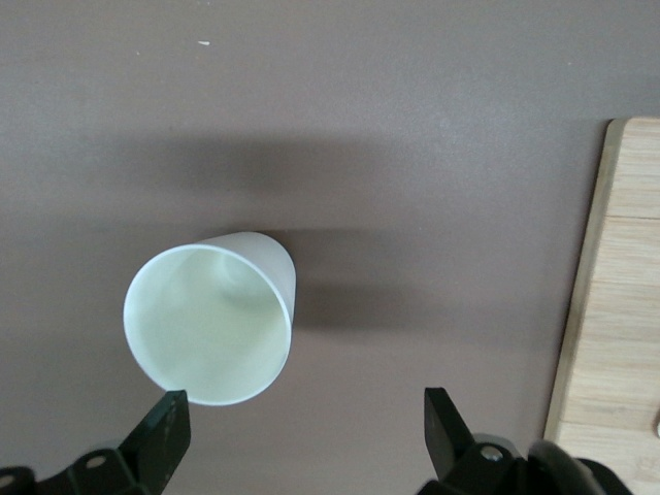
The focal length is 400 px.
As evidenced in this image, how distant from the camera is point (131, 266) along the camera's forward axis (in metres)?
0.26

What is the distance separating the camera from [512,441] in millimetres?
267

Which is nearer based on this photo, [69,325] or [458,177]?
[458,177]

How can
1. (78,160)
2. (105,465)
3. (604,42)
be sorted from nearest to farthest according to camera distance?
(105,465)
(604,42)
(78,160)

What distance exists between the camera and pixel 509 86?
21.7 centimetres

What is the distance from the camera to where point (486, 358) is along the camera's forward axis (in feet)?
0.84

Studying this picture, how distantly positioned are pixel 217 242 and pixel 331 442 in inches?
6.91

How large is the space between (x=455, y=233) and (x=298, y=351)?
12.5 centimetres

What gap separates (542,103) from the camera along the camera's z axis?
0.22m

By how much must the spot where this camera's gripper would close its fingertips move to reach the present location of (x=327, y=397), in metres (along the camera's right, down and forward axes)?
(0.007, 0.040, 0.105)

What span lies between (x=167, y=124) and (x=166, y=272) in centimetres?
9.7

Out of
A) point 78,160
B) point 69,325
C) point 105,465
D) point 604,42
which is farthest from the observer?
point 69,325

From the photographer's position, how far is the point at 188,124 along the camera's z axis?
233 millimetres

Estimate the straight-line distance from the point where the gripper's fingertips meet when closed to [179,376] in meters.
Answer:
0.07

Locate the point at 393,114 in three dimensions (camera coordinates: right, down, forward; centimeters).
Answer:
(3.4, -7.6, 22.5)

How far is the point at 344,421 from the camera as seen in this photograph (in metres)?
0.27

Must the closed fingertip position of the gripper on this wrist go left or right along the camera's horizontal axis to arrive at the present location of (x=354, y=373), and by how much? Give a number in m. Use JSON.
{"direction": "right", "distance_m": 0.025}

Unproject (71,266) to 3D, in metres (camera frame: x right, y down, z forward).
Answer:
(-0.170, 0.011, 0.258)

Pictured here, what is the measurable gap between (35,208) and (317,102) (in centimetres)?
19.0

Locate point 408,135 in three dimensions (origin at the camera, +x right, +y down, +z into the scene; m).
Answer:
(0.044, -0.065, 0.227)

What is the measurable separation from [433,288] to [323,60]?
5.82 inches

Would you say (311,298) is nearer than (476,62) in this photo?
No

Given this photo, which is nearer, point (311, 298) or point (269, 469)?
point (311, 298)

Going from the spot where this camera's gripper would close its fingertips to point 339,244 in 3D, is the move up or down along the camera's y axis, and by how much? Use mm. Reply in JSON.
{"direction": "up", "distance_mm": 62}

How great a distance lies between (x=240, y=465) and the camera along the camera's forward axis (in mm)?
285

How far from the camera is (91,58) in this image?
228 millimetres

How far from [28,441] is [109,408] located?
72mm
